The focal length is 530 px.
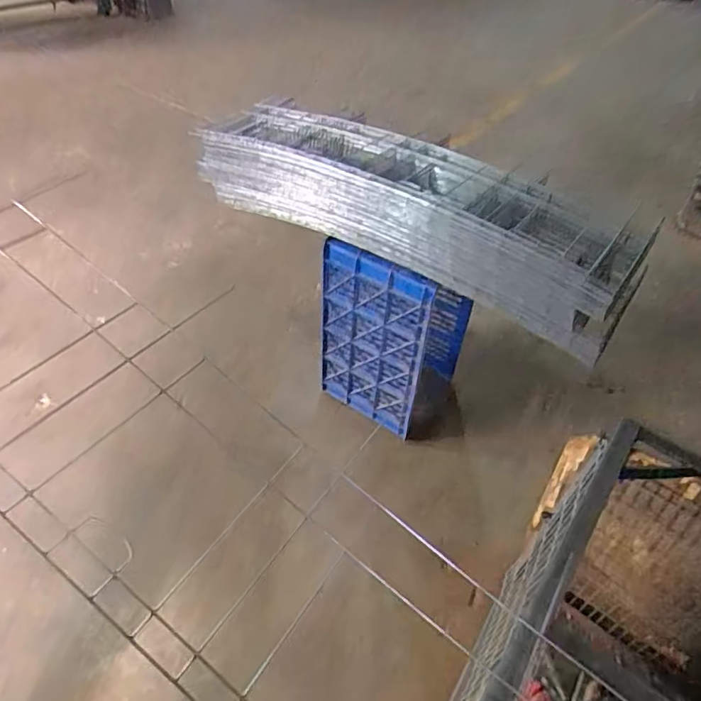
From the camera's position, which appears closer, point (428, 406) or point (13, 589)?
point (13, 589)

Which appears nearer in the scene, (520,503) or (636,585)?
(636,585)

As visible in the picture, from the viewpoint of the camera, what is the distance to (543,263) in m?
1.067

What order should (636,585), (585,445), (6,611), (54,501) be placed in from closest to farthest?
(585,445) → (636,585) → (6,611) → (54,501)

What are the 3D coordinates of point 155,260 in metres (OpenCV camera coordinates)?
(-0.889, -0.411, 2.396)

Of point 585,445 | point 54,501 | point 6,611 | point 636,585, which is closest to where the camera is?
point 585,445

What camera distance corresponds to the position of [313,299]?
220.9cm

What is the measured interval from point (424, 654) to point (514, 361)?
3.053 ft

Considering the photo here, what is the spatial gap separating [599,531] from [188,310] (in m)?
1.779

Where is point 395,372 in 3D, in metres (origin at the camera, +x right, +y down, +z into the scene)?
(0.134, 0.067, 1.572)

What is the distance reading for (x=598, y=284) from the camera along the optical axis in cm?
103.9

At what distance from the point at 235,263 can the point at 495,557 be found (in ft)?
5.148

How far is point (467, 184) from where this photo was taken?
1.302 m

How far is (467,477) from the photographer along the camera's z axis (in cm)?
162.3

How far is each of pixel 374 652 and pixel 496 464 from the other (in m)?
0.649

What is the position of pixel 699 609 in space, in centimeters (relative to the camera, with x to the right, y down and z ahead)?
(73.0, 54.3, 110.4)

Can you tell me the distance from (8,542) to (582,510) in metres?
1.461

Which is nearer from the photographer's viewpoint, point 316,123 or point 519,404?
point 316,123

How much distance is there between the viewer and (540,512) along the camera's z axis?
1.277 meters

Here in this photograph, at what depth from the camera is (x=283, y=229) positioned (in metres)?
2.418

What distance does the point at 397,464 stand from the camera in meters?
1.702

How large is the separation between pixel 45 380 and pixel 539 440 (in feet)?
5.168

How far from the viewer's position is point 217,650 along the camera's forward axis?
1290 millimetres
